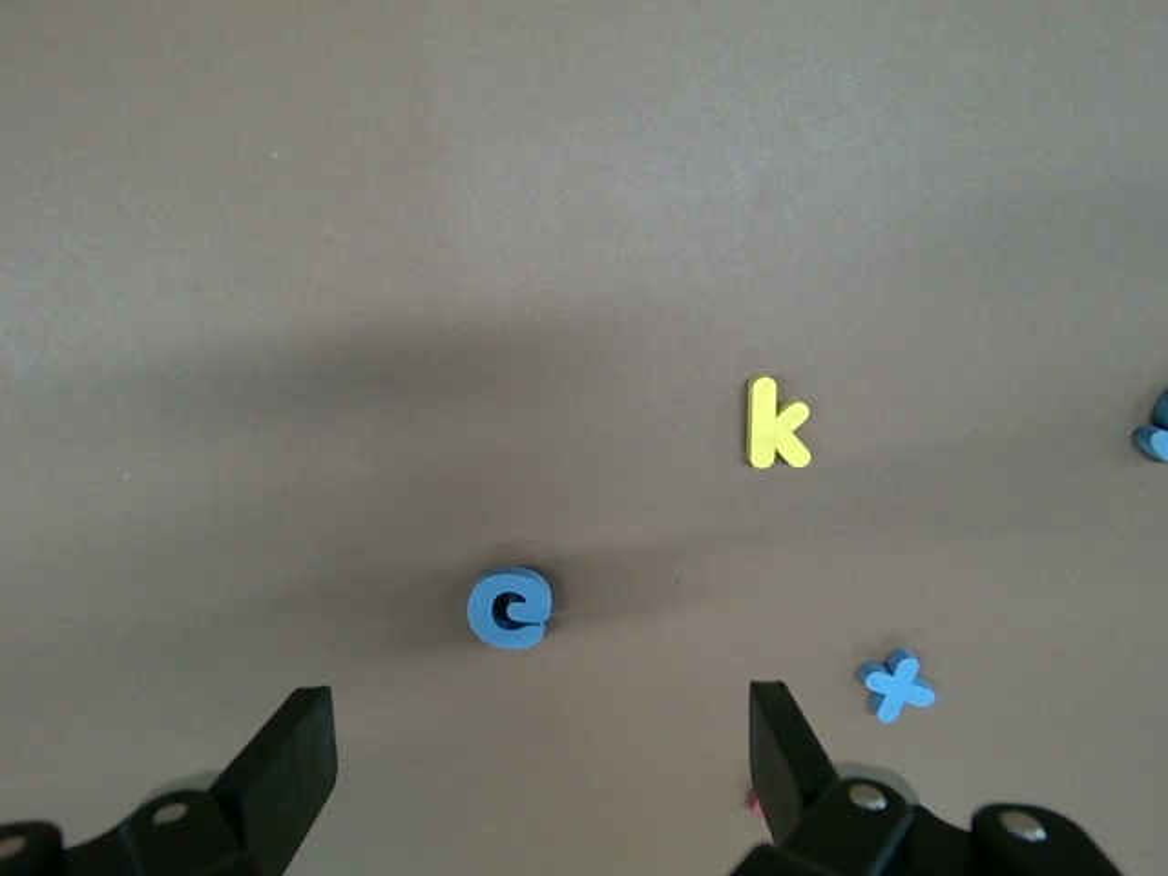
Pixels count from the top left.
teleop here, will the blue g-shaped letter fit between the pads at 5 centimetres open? Yes
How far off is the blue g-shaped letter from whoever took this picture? 26.6 centimetres
